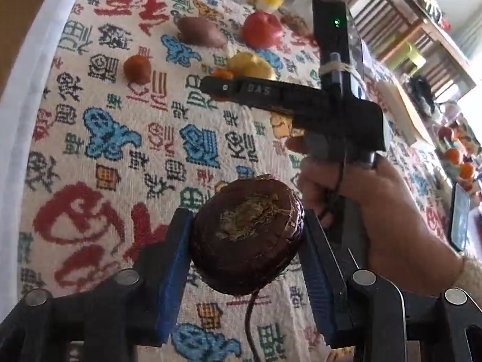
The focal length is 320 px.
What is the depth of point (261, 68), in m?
0.393
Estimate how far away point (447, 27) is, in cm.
245.5
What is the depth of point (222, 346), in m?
0.217
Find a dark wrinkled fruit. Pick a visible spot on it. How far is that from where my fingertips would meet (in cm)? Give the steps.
Where the fingertips would meet: at (242, 218), depth ≈ 13.1 cm
Dark wrinkled fruit: at (248, 230), depth ≈ 10.4 cm
Forward = object depth - fingertip depth = 10.4 - 13.1 = -2.7 cm
Right of the fingertips ≈ 0.2 cm
Down from the fingertips ≈ -0.3 cm
Straight-line distance = sqrt(forward^2 + right^2 + down^2) = sqrt((-2.7)^2 + 0.2^2 + (-0.3)^2) = 2.7 cm
